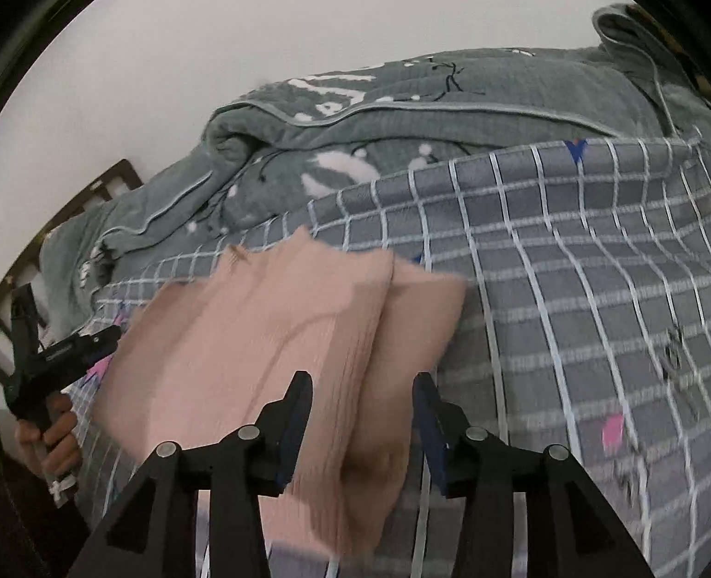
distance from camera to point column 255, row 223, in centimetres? 38.6
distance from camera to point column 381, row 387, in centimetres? 14.9
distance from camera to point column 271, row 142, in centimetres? 34.4
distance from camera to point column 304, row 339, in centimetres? 20.0
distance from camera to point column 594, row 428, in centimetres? 10.0
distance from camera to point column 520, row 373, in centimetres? 14.4
